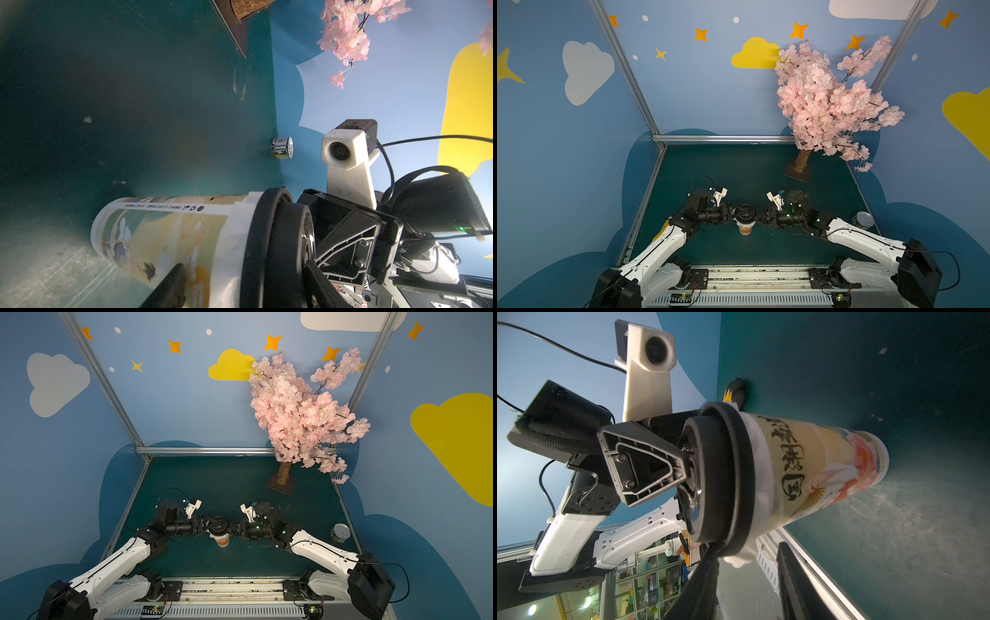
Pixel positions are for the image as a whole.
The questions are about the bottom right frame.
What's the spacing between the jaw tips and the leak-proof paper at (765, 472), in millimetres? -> 47 millimetres.
